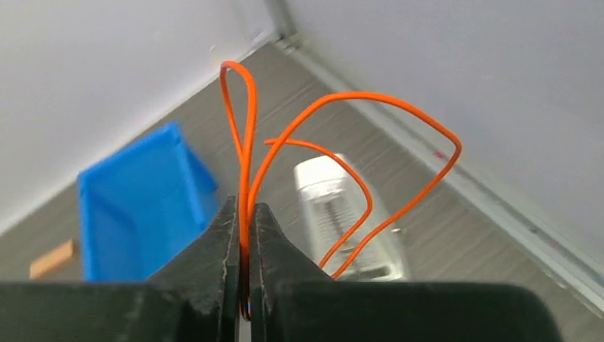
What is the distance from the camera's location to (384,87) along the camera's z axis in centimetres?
62.8

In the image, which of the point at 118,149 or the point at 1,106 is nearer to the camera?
the point at 1,106

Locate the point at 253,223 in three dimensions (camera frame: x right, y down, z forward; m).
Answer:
(-0.013, 0.014, 0.117)

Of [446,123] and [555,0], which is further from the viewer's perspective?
[446,123]

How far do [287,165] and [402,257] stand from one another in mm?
200

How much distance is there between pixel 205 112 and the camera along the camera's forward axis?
2.366 feet

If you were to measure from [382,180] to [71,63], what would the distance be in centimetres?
47.9

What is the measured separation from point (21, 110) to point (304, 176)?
0.514 m

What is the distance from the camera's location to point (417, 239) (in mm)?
510

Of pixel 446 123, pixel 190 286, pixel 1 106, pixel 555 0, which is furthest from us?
pixel 1 106

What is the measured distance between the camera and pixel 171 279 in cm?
8.0

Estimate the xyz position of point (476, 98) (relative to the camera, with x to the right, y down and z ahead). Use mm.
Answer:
(173, -73, 467)

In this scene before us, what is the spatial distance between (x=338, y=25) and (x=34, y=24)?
1.380 feet

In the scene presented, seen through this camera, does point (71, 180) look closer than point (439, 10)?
No

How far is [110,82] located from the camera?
683 mm

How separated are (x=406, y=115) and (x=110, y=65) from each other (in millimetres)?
450

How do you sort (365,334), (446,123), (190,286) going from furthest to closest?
(446,123)
(190,286)
(365,334)

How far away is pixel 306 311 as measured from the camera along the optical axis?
0.112 feet

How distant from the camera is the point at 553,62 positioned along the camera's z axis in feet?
1.161

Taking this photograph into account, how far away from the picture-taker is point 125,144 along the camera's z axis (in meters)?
0.747

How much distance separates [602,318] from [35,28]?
2.389 ft

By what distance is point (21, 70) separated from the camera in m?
0.596

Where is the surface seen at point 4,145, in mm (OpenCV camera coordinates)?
(-461, -40, 644)
